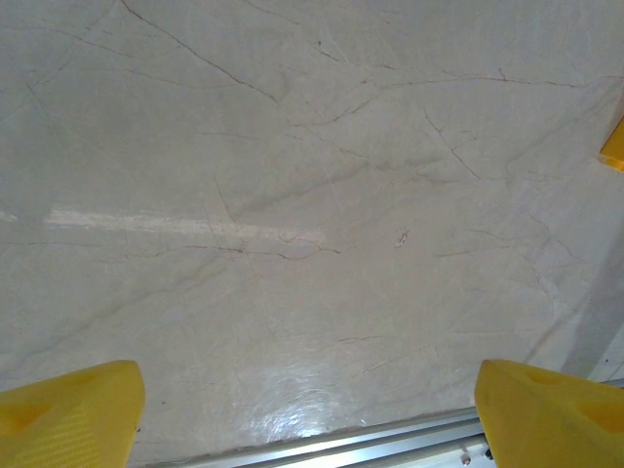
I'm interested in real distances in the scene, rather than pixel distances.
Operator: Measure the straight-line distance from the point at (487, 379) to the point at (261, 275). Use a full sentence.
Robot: The point at (487, 379) and the point at (261, 275) are 11.6 centimetres apart.
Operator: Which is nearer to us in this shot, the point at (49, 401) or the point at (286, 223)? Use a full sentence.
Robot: Depth-wise, of the point at (49, 401) and the point at (286, 223), the nearer is the point at (49, 401).
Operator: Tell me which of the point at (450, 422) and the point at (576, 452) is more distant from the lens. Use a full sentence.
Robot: Checking the point at (450, 422) against the point at (576, 452), the farther from the camera turns out to be the point at (450, 422).
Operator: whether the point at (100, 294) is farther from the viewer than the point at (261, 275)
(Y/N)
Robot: N.
